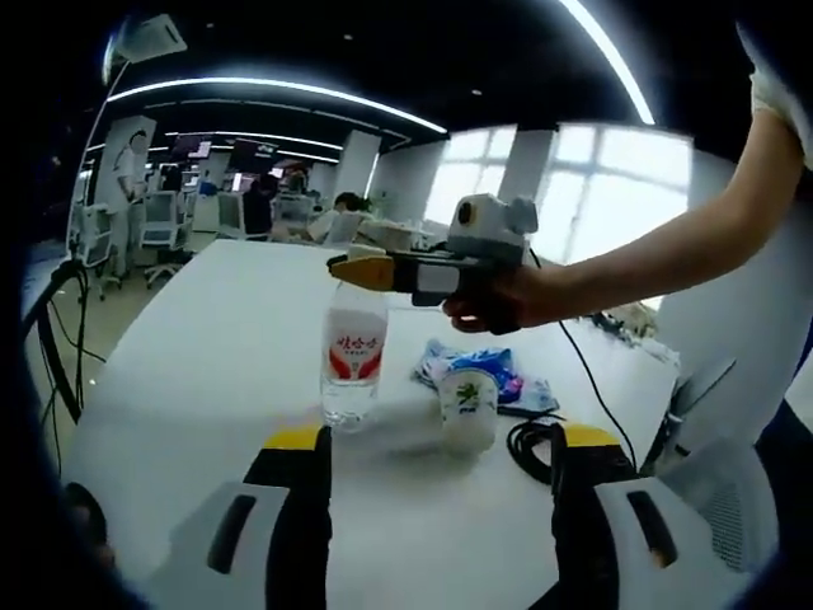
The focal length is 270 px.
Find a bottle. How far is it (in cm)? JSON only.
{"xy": [357, 314], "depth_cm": 20.7}
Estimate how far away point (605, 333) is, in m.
1.035
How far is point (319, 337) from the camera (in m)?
0.404
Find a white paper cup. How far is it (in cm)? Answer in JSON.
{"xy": [470, 393], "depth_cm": 27.4}
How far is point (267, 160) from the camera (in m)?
2.379
